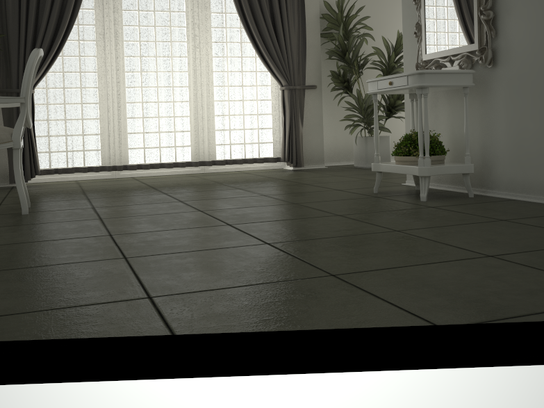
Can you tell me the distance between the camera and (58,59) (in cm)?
609

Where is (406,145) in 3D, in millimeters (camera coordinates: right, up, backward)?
(891, 386, -4053)

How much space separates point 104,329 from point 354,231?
152 centimetres

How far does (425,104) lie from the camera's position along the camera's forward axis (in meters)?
3.75

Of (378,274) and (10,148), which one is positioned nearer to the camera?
(378,274)

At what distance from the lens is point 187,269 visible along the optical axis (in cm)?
215

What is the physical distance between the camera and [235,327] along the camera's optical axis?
151 centimetres

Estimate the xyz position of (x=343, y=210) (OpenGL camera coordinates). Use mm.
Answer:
(405, -38, -3496)

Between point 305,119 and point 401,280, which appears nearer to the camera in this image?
point 401,280

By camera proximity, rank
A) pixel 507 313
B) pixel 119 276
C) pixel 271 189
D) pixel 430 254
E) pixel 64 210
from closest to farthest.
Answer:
pixel 507 313
pixel 119 276
pixel 430 254
pixel 64 210
pixel 271 189

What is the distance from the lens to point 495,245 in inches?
94.1

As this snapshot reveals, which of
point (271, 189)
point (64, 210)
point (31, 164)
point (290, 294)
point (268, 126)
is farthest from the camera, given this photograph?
point (268, 126)

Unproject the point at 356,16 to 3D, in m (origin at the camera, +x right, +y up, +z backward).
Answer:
(0.96, 2.14, -6.87)

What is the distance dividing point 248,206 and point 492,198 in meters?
1.52

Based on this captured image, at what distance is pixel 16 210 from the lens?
158 inches

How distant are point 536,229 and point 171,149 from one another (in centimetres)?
447

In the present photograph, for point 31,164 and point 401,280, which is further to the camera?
point 31,164

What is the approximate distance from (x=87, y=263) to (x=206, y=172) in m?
4.78

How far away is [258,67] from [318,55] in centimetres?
80

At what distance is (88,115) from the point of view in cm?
628

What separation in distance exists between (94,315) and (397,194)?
290 cm

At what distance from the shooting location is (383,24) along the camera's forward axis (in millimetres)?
7691

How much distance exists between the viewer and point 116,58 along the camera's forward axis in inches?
246
